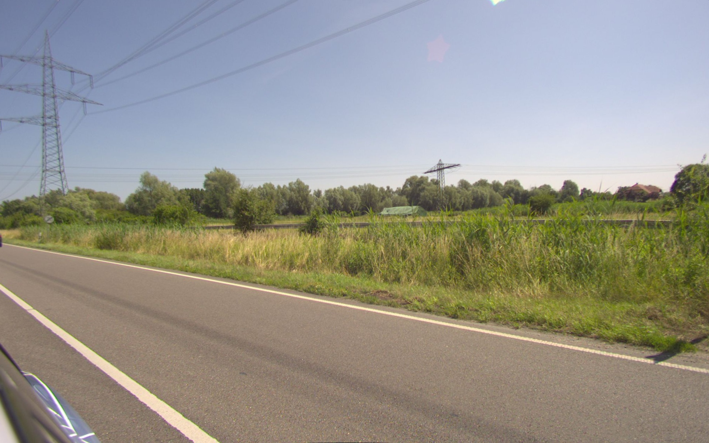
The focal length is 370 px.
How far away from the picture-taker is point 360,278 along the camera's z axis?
32.4ft

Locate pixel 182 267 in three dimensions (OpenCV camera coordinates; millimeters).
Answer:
(-5579, 1524, 12322)

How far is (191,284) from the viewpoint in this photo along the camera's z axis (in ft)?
30.3

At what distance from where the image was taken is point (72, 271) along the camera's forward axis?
12.7 m

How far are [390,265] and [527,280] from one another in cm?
338

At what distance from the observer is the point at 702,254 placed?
687 cm

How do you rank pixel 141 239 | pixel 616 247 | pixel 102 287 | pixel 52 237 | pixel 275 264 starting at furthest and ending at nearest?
pixel 52 237
pixel 141 239
pixel 275 264
pixel 102 287
pixel 616 247

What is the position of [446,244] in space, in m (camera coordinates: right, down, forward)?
(2.29, 0.57, 8.71)

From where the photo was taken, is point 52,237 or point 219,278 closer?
point 219,278

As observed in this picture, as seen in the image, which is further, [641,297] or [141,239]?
[141,239]

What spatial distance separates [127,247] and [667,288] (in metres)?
22.8

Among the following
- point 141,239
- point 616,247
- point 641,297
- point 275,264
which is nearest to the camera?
point 641,297

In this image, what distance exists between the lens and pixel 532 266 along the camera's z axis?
7640 mm

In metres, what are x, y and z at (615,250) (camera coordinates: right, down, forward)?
(5.16, 0.57, 7.12)

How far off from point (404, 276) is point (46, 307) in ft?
23.7

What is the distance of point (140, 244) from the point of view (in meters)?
20.3

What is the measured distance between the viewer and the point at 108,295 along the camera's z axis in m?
7.91

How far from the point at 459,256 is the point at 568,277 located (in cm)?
255

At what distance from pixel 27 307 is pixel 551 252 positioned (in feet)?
34.2

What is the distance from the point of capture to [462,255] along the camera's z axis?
8.98 meters

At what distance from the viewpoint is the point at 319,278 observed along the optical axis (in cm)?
890

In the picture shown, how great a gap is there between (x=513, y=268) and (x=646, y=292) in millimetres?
2297

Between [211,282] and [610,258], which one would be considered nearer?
[610,258]
